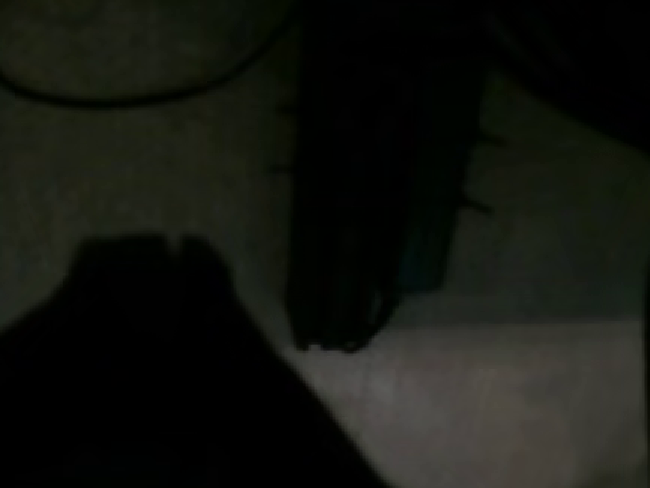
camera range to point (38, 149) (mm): 619
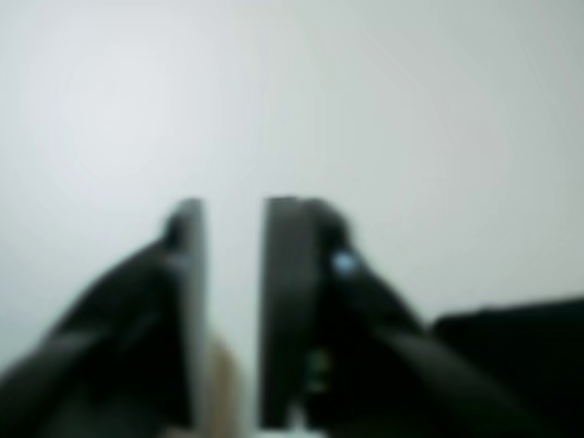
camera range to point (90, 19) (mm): 163
